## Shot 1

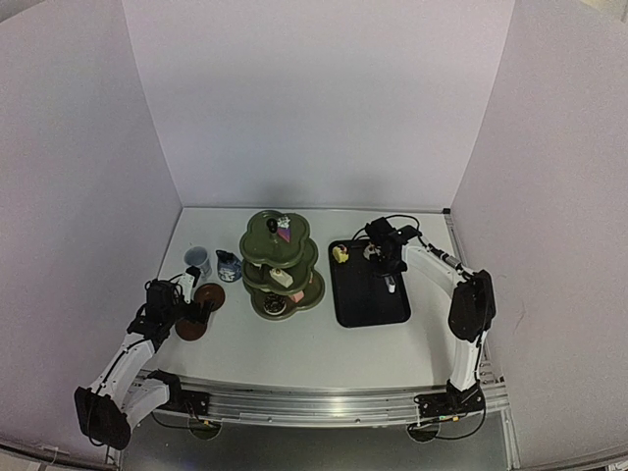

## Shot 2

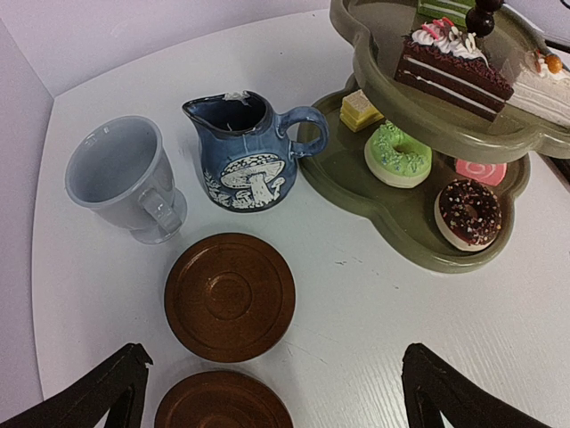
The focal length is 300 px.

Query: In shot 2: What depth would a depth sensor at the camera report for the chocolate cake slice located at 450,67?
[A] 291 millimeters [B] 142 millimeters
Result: B
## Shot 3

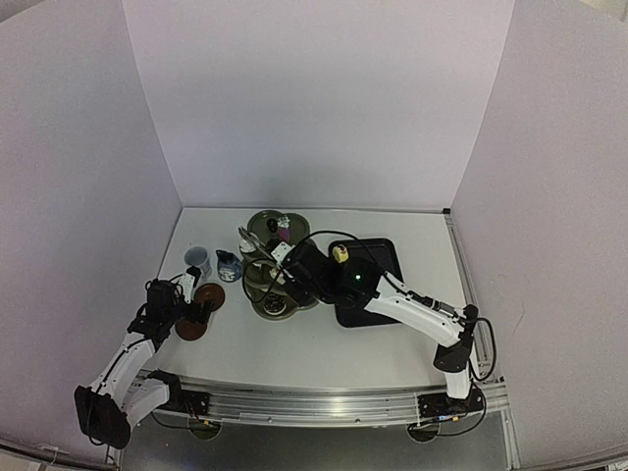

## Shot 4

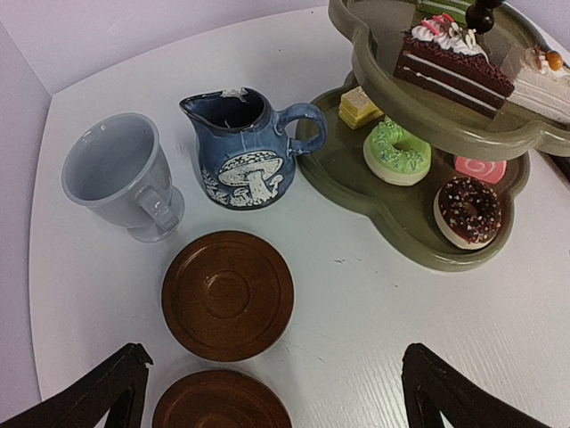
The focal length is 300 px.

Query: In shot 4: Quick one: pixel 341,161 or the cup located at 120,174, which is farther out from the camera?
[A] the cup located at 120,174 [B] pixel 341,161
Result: B
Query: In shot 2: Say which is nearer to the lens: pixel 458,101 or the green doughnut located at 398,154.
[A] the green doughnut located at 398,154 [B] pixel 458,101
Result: B
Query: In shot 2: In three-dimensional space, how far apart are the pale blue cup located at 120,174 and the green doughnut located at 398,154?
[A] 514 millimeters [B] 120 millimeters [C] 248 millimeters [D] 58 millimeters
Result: C
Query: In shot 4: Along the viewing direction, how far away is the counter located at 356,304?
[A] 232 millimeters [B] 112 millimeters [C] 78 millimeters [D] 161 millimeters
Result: A
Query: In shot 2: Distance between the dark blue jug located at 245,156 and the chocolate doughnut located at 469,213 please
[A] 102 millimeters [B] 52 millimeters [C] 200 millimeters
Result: C
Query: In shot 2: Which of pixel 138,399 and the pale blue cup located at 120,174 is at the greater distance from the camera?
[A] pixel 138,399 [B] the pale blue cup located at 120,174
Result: B
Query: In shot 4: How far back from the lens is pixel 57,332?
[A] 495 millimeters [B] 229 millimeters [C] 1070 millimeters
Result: B
